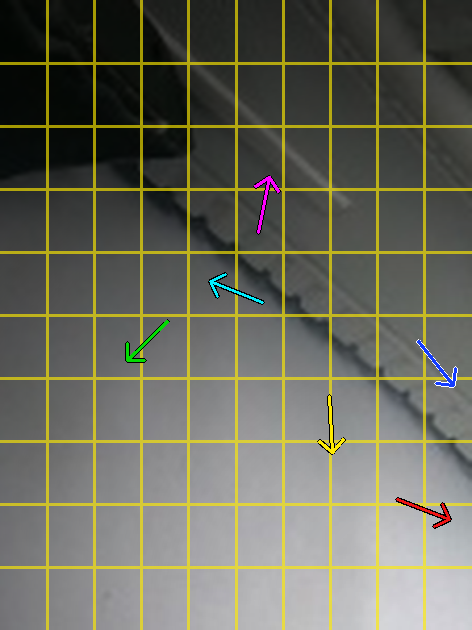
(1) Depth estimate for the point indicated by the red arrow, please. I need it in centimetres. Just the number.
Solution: 12.5
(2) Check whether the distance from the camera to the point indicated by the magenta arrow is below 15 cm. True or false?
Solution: true
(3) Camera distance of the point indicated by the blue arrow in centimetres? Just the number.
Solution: 11.8
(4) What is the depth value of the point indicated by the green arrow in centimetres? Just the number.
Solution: 10.5
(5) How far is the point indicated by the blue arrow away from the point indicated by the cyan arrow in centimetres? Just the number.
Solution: 3.4
